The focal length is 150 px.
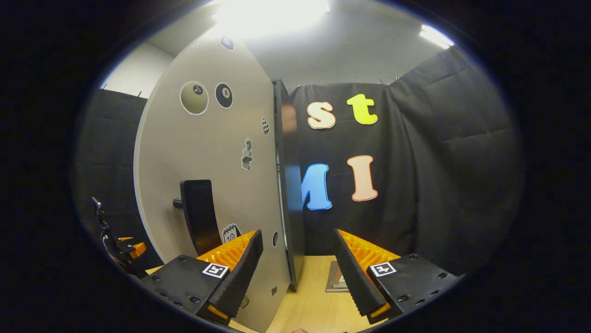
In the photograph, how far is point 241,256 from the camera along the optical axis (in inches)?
3.50

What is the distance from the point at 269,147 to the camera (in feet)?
1.07

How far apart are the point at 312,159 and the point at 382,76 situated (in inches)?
38.31

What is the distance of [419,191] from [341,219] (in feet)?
1.58

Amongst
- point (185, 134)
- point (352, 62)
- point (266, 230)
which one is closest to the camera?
point (185, 134)

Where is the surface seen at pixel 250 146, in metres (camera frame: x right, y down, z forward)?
(-0.081, -0.047, 0.247)

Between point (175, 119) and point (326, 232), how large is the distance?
2.869 ft

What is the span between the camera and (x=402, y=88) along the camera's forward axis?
0.64m

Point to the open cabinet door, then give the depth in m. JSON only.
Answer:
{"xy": [217, 152], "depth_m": 0.164}

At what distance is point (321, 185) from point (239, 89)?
685mm

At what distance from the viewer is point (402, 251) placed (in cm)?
58.2

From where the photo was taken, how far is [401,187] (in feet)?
2.22

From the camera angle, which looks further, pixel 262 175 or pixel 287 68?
pixel 287 68

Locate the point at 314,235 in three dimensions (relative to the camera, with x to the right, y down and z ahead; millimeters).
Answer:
(105, 438, 787)

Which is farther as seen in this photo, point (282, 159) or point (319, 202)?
point (319, 202)

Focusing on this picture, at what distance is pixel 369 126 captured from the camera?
80.2cm

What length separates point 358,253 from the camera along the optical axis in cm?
8.9

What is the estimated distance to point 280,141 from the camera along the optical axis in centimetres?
36.4
